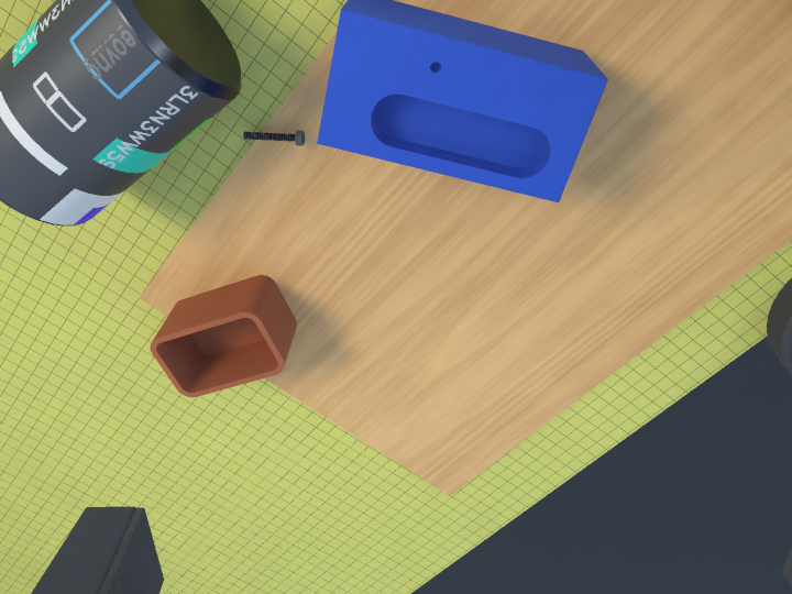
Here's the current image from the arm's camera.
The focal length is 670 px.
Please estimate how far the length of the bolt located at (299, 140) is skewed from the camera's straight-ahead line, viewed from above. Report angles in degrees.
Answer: 87°
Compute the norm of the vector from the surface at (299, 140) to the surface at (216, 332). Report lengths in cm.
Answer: 13.8 cm
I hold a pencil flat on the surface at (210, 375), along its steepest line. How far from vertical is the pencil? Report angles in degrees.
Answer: 0°
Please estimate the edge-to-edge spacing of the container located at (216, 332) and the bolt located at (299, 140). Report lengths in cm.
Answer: 8.2 cm
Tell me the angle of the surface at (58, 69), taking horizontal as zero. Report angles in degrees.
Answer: 21°
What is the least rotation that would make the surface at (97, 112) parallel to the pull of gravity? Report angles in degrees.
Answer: 79°
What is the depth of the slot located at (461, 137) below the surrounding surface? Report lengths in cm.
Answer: 1.3 cm
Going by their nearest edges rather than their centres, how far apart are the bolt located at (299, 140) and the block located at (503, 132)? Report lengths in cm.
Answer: 1.9 cm
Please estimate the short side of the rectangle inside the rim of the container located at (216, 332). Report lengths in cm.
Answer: 3.7 cm
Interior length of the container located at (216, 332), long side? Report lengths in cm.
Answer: 6.2 cm
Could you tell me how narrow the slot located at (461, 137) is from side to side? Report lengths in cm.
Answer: 2.3 cm
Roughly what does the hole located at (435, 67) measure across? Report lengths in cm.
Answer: 0.4 cm
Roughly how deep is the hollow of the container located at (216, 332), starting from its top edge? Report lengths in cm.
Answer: 3.6 cm
